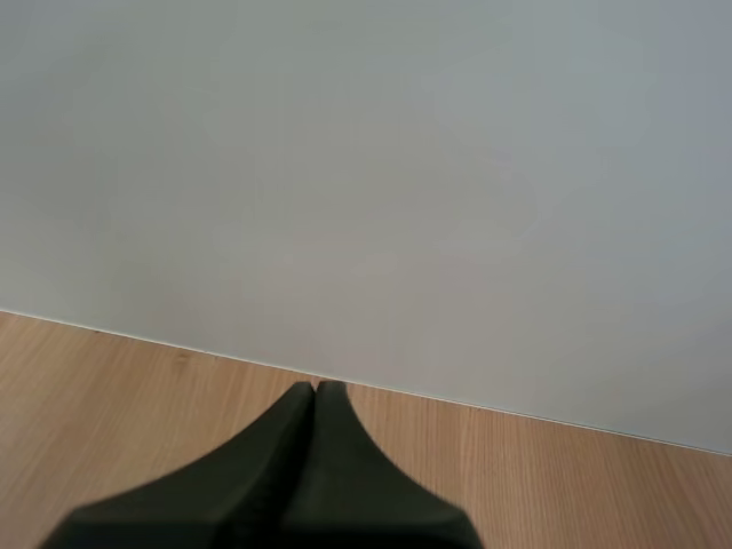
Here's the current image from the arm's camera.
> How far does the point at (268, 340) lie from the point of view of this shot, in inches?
about 12.6 in
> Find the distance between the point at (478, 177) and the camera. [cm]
about 20.2 cm
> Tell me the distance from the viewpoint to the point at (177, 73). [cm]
about 18.3 cm
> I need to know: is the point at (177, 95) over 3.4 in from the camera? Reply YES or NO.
YES
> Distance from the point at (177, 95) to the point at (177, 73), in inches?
about 0.4 in
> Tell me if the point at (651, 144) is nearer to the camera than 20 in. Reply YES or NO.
YES
